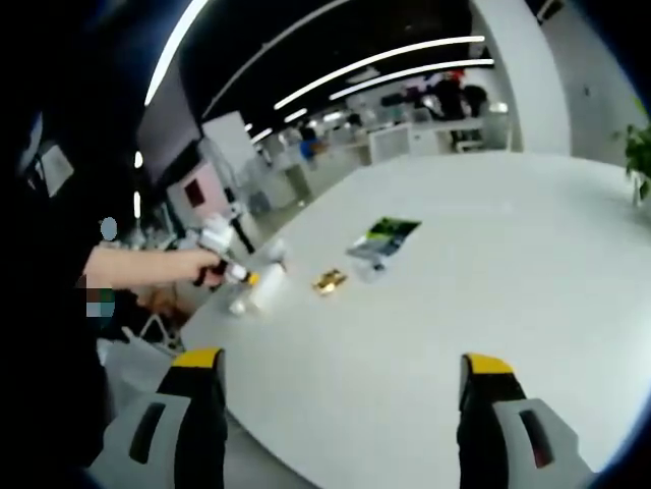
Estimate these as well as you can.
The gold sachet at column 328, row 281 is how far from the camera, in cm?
42.3
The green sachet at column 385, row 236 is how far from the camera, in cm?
47.6
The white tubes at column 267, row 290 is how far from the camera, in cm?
44.9
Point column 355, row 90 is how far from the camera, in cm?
363.9
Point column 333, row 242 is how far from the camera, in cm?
54.9
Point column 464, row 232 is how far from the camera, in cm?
38.5
